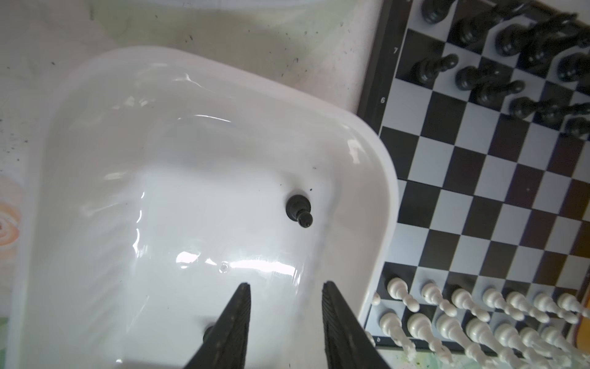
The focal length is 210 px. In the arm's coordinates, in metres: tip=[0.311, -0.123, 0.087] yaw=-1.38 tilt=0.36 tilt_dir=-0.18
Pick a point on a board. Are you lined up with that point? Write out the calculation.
Board: pixel (494, 173)
Spot straight below the gripper: (273, 233)
Gap right in the picture ≈ 0.182 m
Gap up in the picture ≈ 0.043 m
Picture right, in the arm's axes = (cos(yaw), sin(yaw)) = (cos(-1.38), sin(-1.38)) = (0.190, -0.982)
Picture up, in the arm's axes = (-sin(yaw), cos(yaw)) = (0.982, 0.190)
Move = gap right * picture right + gap up * picture up = 0.182 * (0.190, -0.982) + 0.043 * (0.982, 0.190) = (0.077, -0.171) m
New position = tip + move = (0.311, -0.123) + (0.077, -0.171) = (0.388, -0.294) m
Length of the move = sqrt(0.077^2 + (-0.171)^2) = 0.188 m
Lined up (within 0.02 m)? 0.188 >= 0.02, so no
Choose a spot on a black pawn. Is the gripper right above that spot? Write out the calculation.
Black pawn: pixel (429, 67)
Spot straight below the gripper: (273, 233)
Gap right in the picture ≈ 0.105 m
Gap up in the picture ≈ 0.114 m
Picture right, in the arm's axes = (cos(yaw), sin(yaw)) = (cos(-1.38), sin(-1.38)) = (0.190, -0.982)
Picture up, in the arm's axes = (-sin(yaw), cos(yaw)) = (0.982, 0.190)
Move = gap right * picture right + gap up * picture up = 0.105 * (0.190, -0.982) + 0.114 * (0.982, 0.190) = (0.132, -0.081) m
New position = tip + move = (0.311, -0.123) + (0.132, -0.081) = (0.443, -0.204) m
Length of the move = sqrt(0.132^2 + (-0.081)^2) = 0.155 m
Lined up (within 0.02 m)? 0.155 >= 0.02, so no
